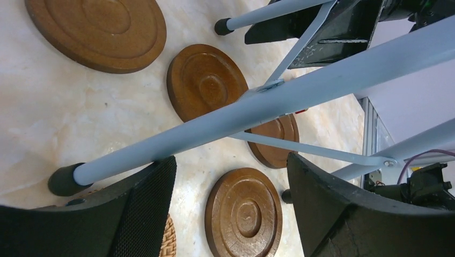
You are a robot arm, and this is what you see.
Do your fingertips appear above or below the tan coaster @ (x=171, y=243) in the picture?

above

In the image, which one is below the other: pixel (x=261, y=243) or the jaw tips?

pixel (x=261, y=243)

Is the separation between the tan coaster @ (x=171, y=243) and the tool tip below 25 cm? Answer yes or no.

yes

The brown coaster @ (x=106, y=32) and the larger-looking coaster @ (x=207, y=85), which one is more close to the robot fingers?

the larger-looking coaster

